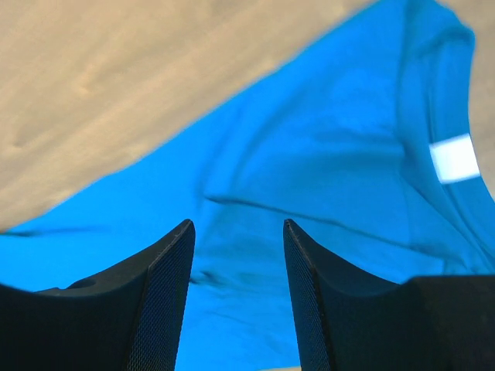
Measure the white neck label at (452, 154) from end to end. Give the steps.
Physical span: about 2.8 cm
Edge pixels: (448, 139), (460, 180)
Span in the image = sqrt((460 - 448)^2 + (180 - 139)^2) = 43 px
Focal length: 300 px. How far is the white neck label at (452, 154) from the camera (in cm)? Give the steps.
Distance from the camera = focal length * physical span / span in the image = 300 * 2.8 / 43 = 19.5 cm
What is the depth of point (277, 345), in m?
0.25
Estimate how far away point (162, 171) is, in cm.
25.8
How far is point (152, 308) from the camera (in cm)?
8.7
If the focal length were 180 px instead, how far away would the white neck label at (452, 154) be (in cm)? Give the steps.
Distance from the camera = focal length * physical span / span in the image = 180 * 2.8 / 43 = 11.7 cm
